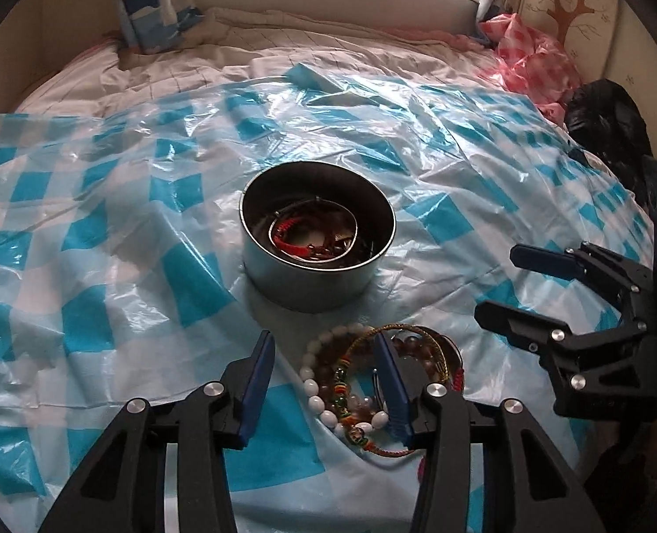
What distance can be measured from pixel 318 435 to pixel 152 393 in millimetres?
98

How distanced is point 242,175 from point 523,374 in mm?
287

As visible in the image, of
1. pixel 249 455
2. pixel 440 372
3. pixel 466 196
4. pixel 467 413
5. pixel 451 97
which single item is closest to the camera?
pixel 467 413

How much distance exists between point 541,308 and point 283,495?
24.5 cm

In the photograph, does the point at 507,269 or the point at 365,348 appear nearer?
the point at 365,348

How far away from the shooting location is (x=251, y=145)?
0.899 ft

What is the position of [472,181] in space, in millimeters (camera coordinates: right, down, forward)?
(162, -96, 264)

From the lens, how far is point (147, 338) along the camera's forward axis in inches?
5.50

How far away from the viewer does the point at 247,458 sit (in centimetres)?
11.2

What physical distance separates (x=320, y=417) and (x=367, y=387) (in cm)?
3.4

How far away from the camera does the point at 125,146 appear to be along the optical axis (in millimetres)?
265

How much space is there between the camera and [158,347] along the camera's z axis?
13.9 cm

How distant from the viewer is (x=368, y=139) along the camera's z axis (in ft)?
1.006

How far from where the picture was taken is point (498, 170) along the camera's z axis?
0.290 meters

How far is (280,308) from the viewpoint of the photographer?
0.172 metres

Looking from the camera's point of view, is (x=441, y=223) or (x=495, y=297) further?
(x=441, y=223)

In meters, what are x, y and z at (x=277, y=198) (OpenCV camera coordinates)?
(-0.037, -0.049, 0.190)

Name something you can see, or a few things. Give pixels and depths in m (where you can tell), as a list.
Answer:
- round metal tin (319, 243)
- blue-checked plastic sheet (103, 256): 0.168 m
